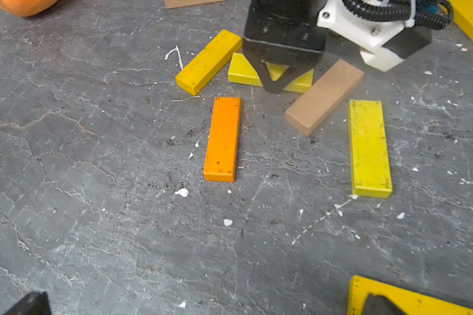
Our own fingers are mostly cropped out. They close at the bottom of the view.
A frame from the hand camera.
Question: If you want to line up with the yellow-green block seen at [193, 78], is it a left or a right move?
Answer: left

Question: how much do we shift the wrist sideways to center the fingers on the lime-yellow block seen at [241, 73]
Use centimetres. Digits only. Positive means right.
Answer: 3.1

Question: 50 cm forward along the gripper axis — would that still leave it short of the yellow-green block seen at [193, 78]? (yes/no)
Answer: No

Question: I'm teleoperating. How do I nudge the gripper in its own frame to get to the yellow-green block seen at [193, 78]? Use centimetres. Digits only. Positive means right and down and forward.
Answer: -2.2, 3.1, 28.8

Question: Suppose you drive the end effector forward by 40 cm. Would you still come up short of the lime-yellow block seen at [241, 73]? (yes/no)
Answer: No

